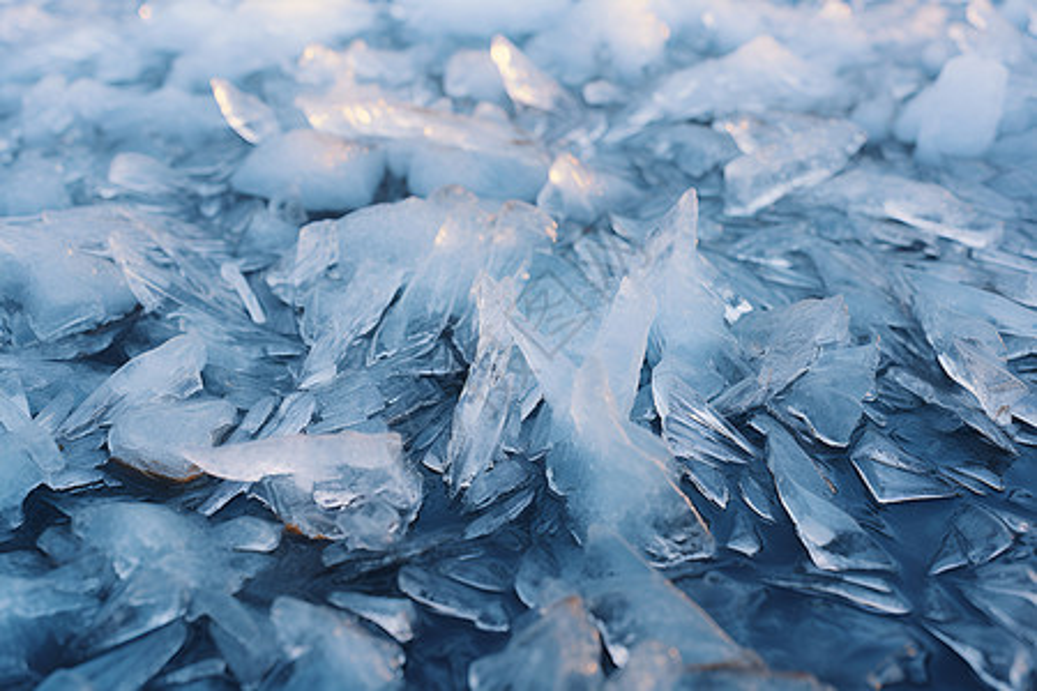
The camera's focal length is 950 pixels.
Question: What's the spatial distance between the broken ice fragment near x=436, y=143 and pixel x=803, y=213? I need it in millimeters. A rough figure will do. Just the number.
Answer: 339

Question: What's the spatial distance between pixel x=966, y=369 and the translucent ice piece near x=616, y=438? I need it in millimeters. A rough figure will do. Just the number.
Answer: 263

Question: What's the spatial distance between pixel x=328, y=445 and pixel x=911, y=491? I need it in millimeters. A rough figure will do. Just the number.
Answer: 355

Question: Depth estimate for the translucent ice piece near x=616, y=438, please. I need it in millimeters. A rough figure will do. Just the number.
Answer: 545

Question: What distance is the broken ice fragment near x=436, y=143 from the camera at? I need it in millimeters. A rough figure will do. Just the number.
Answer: 887

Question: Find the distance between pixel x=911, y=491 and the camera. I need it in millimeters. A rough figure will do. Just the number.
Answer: 581

